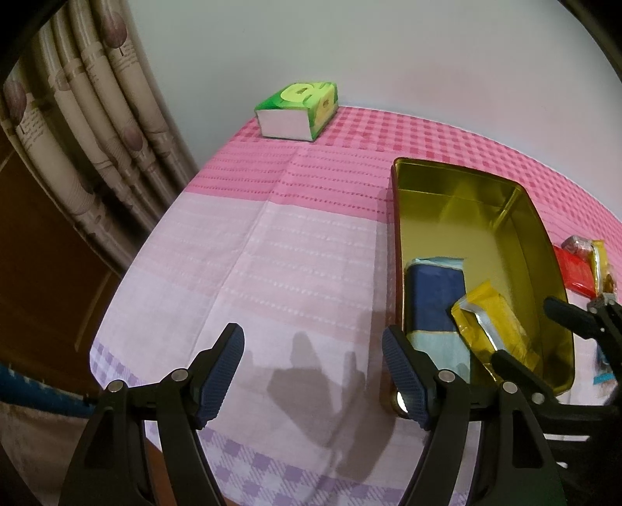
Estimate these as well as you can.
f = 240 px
[INFO] point (x=302, y=392) camera range (m): 0.160
[INFO] point (x=488, y=365) depth from viewpoint (m): 0.130
[INFO] farther object (point (x=282, y=358) | point (x=243, y=203)): point (x=243, y=203)
